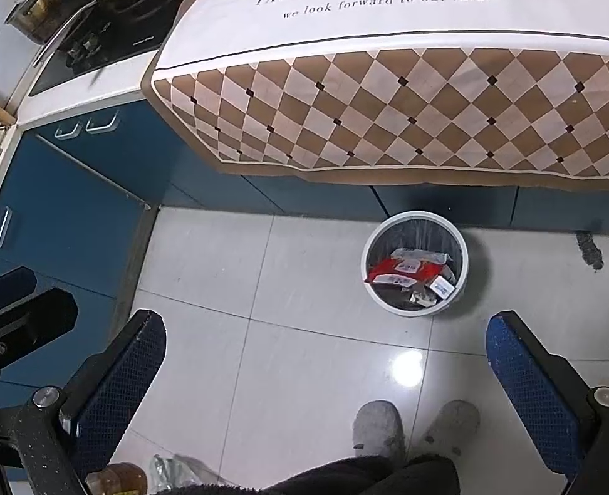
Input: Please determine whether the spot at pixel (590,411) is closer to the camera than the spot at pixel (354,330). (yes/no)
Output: Yes.
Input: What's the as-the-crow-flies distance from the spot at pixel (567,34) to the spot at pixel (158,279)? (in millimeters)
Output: ~1585mm.
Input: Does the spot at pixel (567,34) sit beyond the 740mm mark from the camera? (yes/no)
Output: No.
